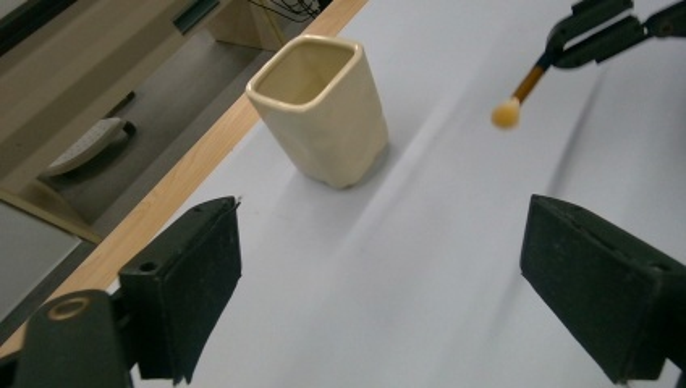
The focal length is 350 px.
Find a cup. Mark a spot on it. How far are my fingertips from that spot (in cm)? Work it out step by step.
Where the fingertips would meet: pixel (373, 217), depth ≈ 11.4 cm
Cup: pixel (317, 109), depth ≈ 24.9 cm
Ahead = object depth - fingertip depth = 24.9 - 11.4 = 13.5 cm
Right of the fingertips ≈ -2.8 cm
Down from the fingertips ≈ -6.8 cm
Straight-line distance = sqrt(ahead^2 + right^2 + down^2) = sqrt(13.5^2 + (-2.8)^2 + (-6.8)^2) = 15.4 cm
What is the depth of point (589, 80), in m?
0.314
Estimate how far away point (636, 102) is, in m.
0.287
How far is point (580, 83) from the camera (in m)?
0.315
